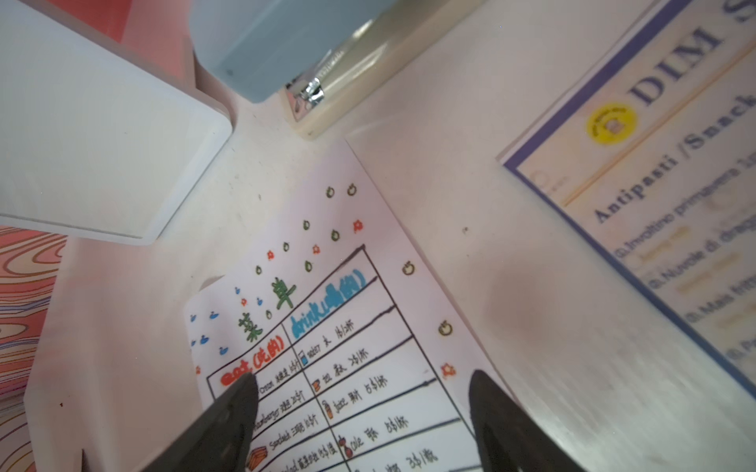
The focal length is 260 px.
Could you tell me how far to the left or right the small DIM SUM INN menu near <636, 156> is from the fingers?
right by 3.6 in
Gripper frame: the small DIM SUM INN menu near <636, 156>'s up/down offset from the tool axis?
up by 2.8 in
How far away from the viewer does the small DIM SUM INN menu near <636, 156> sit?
approximately 3.5 in
